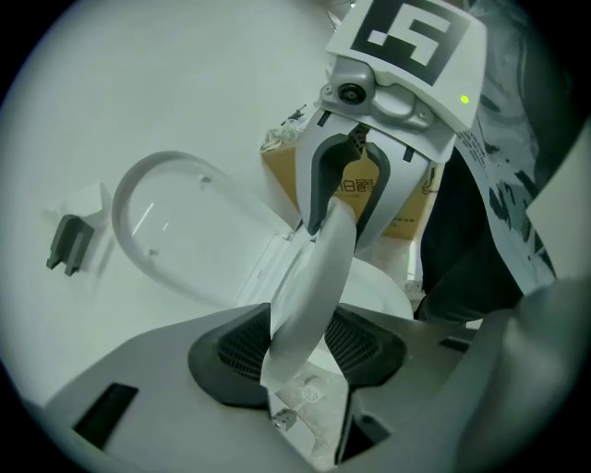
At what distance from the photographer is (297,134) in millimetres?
619

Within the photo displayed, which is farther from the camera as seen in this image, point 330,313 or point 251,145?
point 251,145

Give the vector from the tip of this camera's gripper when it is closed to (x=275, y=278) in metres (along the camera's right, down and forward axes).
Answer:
(-0.079, 0.093, 0.351)

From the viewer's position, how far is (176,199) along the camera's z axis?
0.310 meters

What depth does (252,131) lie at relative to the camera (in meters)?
0.627

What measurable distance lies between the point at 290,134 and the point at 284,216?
50.1 centimetres

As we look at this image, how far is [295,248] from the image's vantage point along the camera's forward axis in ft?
1.622

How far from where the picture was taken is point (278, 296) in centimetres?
42.3

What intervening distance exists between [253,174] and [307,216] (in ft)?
2.220

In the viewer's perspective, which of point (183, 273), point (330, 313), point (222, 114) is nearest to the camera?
point (330, 313)

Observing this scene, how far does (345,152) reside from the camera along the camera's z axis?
0.117m

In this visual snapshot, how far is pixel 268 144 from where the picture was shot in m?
0.686

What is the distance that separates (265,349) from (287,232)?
1.556ft

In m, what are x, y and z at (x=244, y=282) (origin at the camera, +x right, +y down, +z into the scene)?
(-0.194, 0.173, 0.486)

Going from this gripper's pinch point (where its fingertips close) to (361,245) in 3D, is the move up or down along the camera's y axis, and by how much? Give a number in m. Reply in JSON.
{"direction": "up", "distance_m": 0.045}

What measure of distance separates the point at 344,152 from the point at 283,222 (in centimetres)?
41.9

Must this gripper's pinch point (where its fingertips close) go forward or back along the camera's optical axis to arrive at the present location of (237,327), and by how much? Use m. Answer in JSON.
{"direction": "back", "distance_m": 0.053}

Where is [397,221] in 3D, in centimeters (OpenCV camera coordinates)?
(55.0, -7.8, 66.6)

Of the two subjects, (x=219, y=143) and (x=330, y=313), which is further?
(x=219, y=143)

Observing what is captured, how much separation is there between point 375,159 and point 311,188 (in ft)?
0.192

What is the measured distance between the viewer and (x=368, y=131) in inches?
3.45

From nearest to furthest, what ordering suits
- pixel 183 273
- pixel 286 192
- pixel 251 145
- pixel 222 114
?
pixel 183 273, pixel 222 114, pixel 251 145, pixel 286 192

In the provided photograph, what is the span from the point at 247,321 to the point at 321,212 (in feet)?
0.349

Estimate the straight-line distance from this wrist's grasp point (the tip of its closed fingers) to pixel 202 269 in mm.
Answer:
400

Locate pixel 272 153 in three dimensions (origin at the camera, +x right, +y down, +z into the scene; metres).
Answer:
(-0.123, -0.424, 0.661)

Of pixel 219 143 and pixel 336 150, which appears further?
pixel 219 143

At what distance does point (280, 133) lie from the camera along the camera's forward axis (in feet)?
2.236
